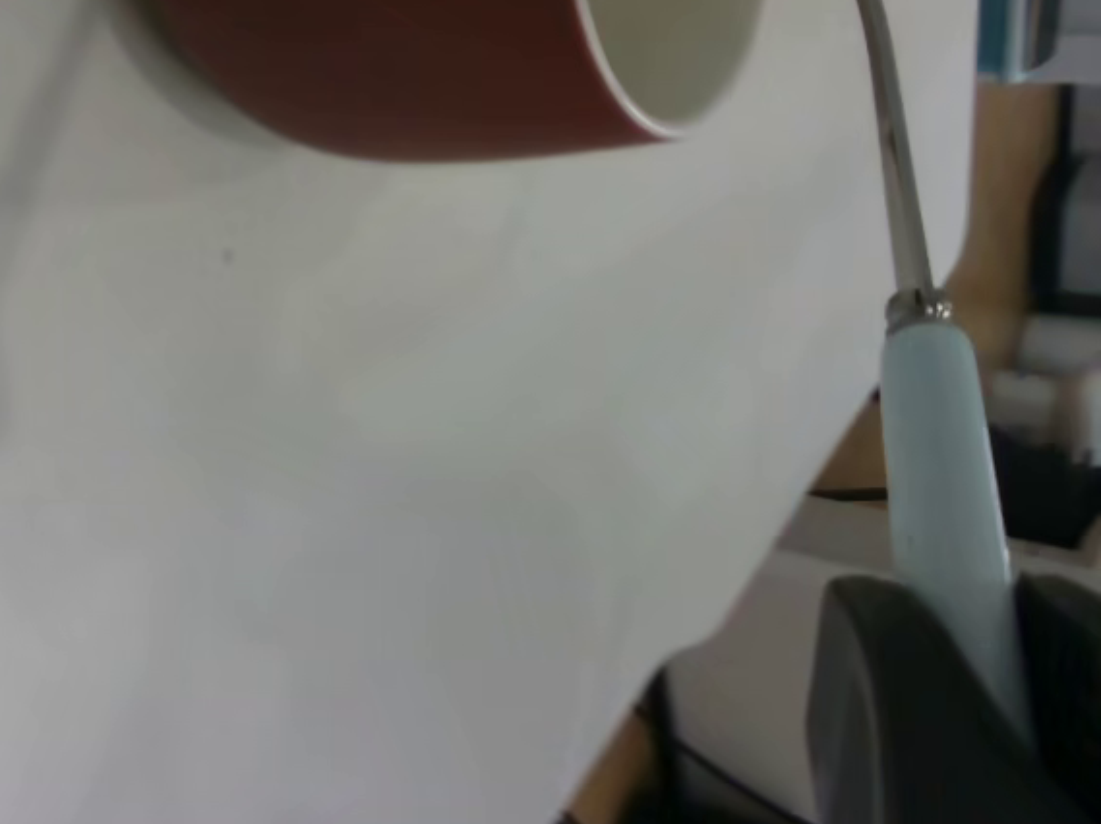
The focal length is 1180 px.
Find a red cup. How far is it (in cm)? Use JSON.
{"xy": [376, 37], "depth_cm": 17.6}
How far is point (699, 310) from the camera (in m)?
0.432
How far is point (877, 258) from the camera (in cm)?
60.5
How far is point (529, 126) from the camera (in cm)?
18.3
